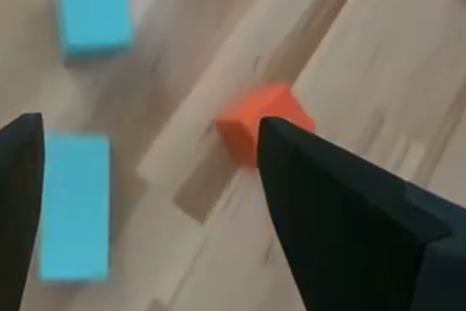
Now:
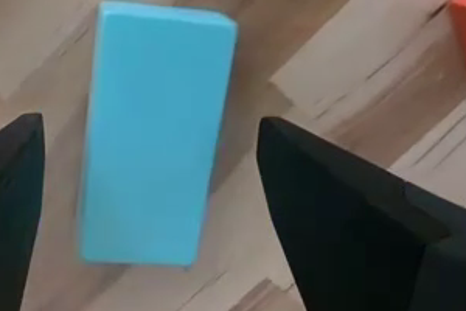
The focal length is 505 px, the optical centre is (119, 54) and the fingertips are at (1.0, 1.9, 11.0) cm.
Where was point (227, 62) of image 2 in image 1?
[107, 161]
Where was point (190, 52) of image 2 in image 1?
[89, 153]
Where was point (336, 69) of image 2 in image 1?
[166, 162]
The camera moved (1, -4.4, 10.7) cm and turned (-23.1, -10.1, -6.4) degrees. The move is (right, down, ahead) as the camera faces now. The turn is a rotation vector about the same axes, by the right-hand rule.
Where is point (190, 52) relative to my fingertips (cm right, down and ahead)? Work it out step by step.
In image 1: (89, 153)
Lens distortion: small
Corrected for the turn = (89, 153) rotated by (23.1, 10.1, 6.4) degrees = (180, -52)
Parallax in y = -52 - 52 = -104 px
Pixels from centre = -52 - 54 = -106 px
Depth = (focal length · move down - pixels from centre · move ahead) / parallax = (505 · (-4.4) - (-106) · 10.7) / (-104) = (-2222 - (-1134.2)) / (-104) = -1087.8 / (-104) = 10.5 cm
Right of the camera = (x - centre x) · depth / focal length = (190 - 119) · 10.5 / 505 = 1.5 cm
Down from the camera = (y - centre y) · depth / focal length = (52 - 54) · 10.5 / 505 = 0.0 cm
From the fingertips = (right, down, depth) - fingertips = (1.5, 0.0, 10.5) - (1.0, 1.9, 11.0) = (0.5, -1.9, -0.5) cm
Would closing now pinch that exact spot? no
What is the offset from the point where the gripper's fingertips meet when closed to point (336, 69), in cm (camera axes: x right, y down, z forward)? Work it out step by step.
In image 1: (166, 162)
Lens distortion: small
Corrected for the turn = (166, 162) rotated by (23.1, 10.1, 6.4) degrees = (258, -34)
Parallax in y = -34 - 69 = -103 px
Pixels from centre = -34 - 54 = -88 px
Depth = (focal length · move down - pixels from centre · move ahead) / parallax = (505 · (-4.4) - (-88) · 10.7) / (-103) = (-2222 - (-941.6)) / (-103) = -1280.4 / (-103) = 12.4 cm
Right of the camera = (x - centre x) · depth / focal length = (336 - 119) · 12.4 / 505 = 5.3 cm
Down from the camera = (y - centre y) · depth / focal length = (69 - 54) · 12.4 / 505 = 0.4 cm
From the fingertips = (right, down, depth) - fingertips = (5.3, 0.4, 12.4) - (1.0, 1.9, 11.0) = (4.3, -1.5, 1.4) cm
Would closing now pinch that exact spot? no
